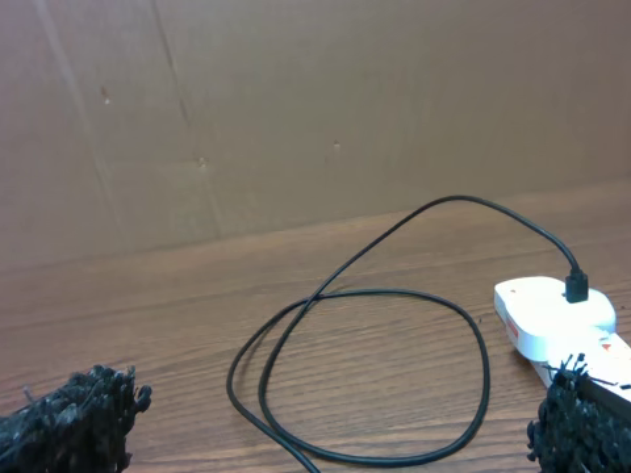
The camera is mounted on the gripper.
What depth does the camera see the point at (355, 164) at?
60.1 centimeters.
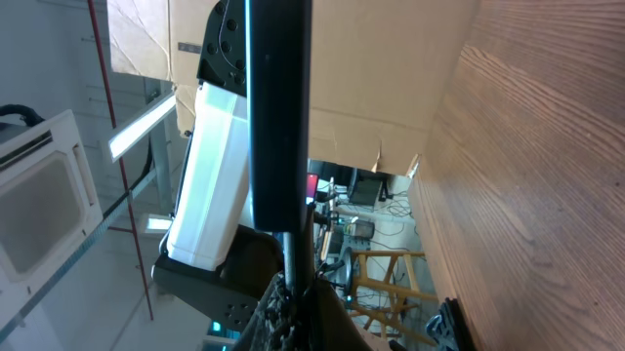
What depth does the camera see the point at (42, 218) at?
207.3 centimeters.
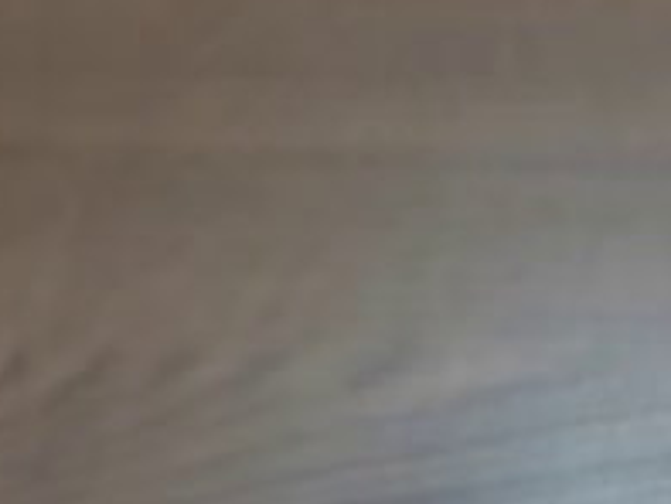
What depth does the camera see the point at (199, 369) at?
44.8 centimeters.
